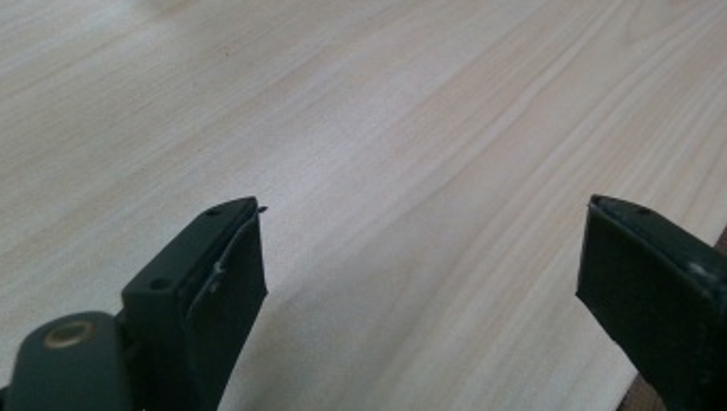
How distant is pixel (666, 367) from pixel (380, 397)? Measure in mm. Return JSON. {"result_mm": 72}
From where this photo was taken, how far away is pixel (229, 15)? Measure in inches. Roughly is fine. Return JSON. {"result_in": 7}
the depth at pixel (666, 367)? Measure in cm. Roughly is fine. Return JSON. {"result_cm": 7}
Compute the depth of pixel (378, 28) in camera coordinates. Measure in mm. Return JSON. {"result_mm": 174}
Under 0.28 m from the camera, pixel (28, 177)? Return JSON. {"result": true}
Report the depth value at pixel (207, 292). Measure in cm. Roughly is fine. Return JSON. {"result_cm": 7}
